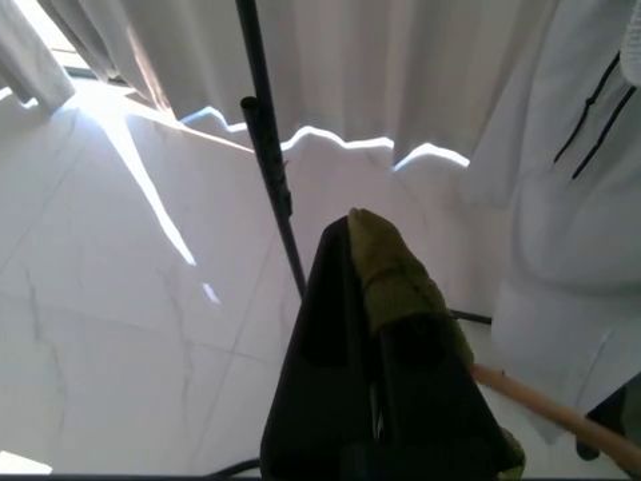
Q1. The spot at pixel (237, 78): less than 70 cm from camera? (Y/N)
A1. N

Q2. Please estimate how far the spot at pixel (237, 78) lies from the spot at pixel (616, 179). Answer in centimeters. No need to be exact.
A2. 119 cm

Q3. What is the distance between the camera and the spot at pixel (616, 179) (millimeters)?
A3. 415 mm

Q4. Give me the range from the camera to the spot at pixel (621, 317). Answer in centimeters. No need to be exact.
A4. 46 cm

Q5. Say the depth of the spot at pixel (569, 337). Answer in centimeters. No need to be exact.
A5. 56 cm

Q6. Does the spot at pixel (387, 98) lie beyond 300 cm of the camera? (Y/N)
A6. N

